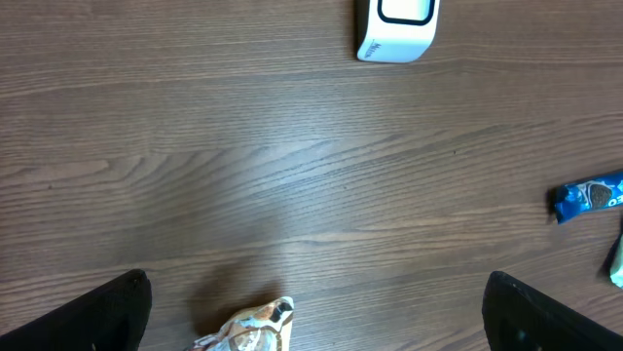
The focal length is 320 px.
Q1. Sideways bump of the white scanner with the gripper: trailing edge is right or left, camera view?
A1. left

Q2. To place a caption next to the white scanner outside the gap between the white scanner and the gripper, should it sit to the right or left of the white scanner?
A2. right

